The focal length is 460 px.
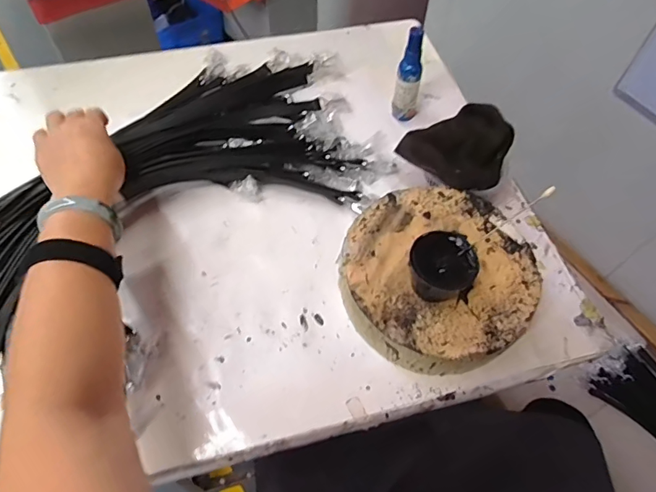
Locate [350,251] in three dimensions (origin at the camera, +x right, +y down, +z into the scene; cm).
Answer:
(2.3, 0.6, 48.4)

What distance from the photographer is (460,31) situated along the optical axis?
104.8 cm

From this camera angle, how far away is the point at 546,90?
945 millimetres

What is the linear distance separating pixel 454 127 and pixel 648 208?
57.2cm

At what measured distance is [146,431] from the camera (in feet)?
1.40

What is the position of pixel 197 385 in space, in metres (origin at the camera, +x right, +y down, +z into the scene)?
(-0.129, 0.138, 0.460)

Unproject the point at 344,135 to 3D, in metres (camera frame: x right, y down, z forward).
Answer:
(0.023, -0.156, 0.653)

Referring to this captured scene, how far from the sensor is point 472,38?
1037mm

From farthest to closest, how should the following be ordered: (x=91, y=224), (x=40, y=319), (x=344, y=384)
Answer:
(x=344, y=384) > (x=91, y=224) > (x=40, y=319)

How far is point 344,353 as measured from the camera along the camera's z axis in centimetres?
48.2

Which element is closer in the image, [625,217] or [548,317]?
[548,317]

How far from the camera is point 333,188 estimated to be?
1.881ft

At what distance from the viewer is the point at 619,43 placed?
77.0cm

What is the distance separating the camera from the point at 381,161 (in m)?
0.60

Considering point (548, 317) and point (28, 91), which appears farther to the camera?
point (28, 91)

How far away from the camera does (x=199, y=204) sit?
0.57m

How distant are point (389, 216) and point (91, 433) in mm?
349

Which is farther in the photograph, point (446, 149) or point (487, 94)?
point (487, 94)

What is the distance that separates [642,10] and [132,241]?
819mm

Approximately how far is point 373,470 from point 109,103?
61.6 cm

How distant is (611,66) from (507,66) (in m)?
0.24

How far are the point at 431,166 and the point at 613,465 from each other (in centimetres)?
71.1

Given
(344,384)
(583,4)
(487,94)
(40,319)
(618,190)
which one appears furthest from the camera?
(487,94)
